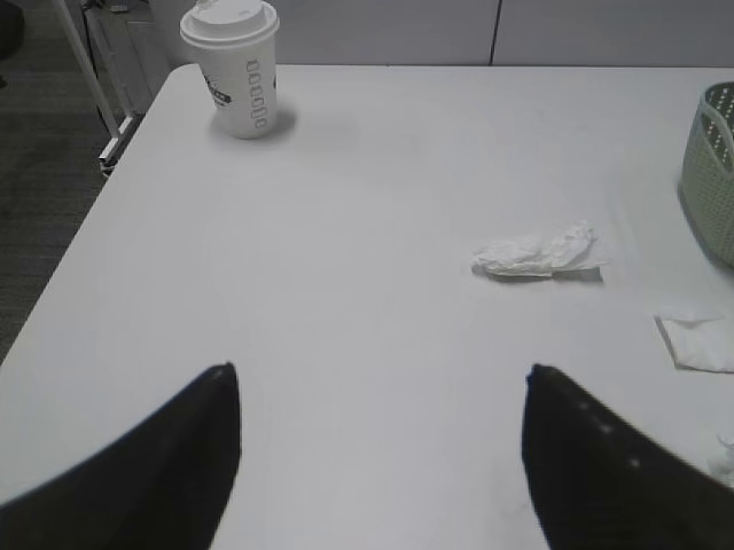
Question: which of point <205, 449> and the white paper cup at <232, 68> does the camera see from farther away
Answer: white paper cup at <232, 68>

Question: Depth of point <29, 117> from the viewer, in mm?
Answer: 1865

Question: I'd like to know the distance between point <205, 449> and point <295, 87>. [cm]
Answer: 61.4

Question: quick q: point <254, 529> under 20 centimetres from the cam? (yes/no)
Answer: No

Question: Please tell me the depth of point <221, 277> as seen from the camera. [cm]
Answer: 46.0

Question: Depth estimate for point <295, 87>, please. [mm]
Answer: 663

